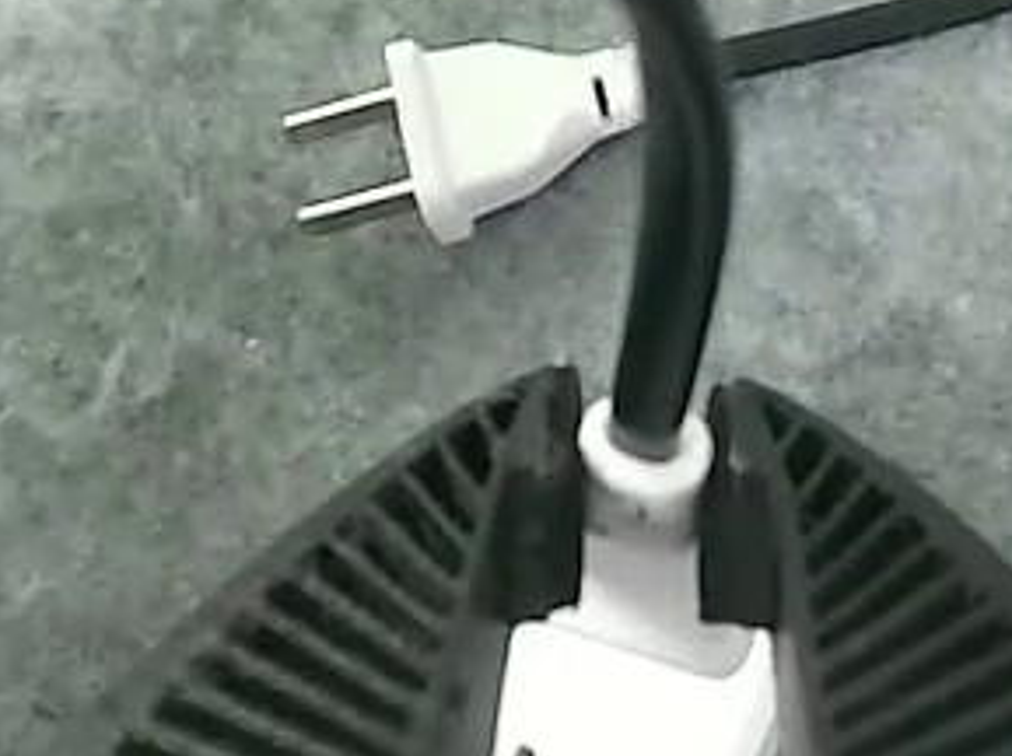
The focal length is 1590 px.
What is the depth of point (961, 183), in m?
0.210
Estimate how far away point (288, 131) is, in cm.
22.3
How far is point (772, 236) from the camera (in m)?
0.210
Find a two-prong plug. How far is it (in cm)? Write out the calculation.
Location: (460, 131)
Edges: (460, 240), (466, 44)
Span in the image = sqrt((466 - 460)^2 + (240 - 44)^2) = 196 px
True span ≈ 2.6 cm
Distance from the camera = focal length * true span / span in the image = 1590 * 2.6 / 196 = 21.1 cm
